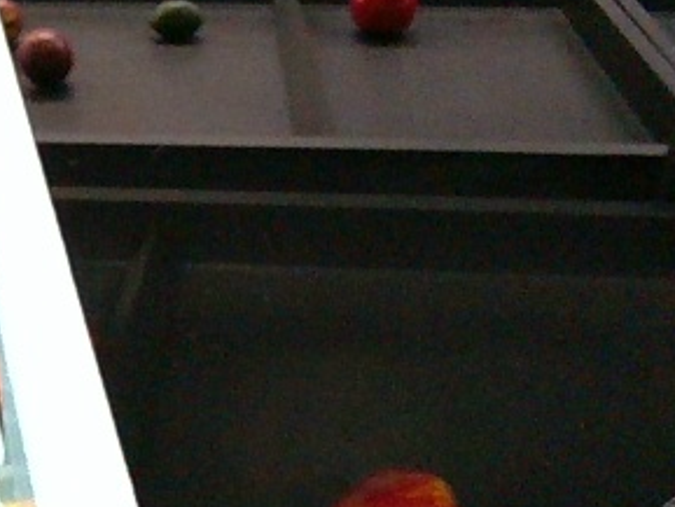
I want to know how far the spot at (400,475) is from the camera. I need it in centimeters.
60.9 cm
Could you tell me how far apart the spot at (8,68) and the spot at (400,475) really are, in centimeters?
43.0 cm
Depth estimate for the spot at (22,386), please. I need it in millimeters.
181 mm
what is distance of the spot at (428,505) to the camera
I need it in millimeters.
586 mm
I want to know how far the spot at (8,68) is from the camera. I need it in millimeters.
249 mm
